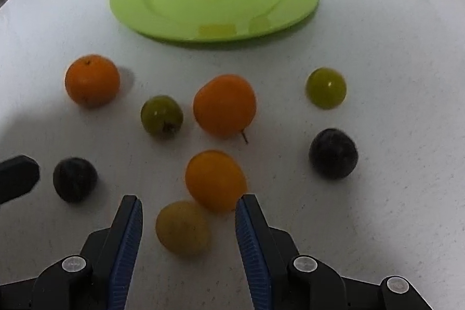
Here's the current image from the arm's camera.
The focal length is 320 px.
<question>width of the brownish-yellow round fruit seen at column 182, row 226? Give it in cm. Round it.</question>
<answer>3</answer>
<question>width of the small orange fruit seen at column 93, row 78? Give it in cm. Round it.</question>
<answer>4</answer>
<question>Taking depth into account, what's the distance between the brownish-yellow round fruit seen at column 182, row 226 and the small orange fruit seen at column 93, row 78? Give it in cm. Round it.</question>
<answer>12</answer>
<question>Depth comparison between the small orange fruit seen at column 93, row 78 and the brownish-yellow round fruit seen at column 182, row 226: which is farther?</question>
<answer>small orange fruit</answer>
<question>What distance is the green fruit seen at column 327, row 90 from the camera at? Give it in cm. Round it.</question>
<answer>20</answer>
